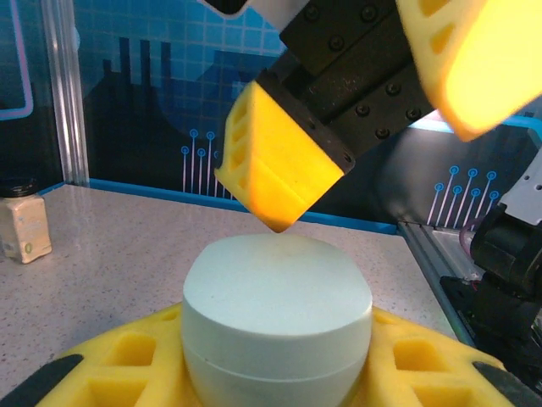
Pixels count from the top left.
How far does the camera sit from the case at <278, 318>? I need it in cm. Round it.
I'd say 6 cm.
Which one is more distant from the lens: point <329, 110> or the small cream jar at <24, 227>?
The small cream jar at <24, 227> is further away.
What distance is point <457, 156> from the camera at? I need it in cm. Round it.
Approximately 64 cm.
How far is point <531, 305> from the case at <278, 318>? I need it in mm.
Around 424 mm.
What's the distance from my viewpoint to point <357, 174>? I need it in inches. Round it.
27 in, roughly.
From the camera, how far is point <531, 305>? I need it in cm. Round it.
Looks like 36 cm.
